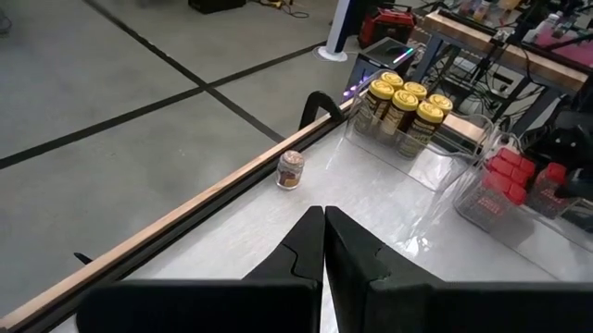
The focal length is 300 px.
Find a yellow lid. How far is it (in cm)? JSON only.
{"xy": [404, 100], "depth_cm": 56.8}
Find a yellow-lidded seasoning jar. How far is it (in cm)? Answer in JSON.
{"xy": [427, 121], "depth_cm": 56.0}
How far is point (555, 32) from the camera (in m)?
1.437
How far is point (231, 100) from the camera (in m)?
2.128
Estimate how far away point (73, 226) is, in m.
1.266
